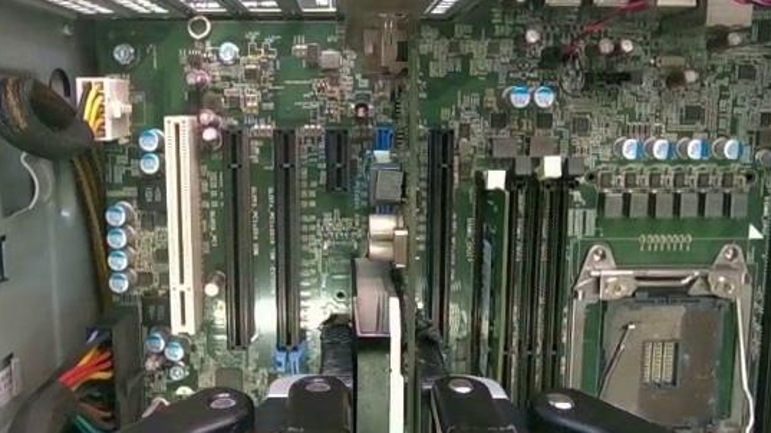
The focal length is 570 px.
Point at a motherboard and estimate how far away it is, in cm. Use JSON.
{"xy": [572, 201], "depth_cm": 23.1}
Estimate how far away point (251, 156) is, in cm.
22.8
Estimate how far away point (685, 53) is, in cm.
22.6
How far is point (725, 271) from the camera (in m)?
0.231
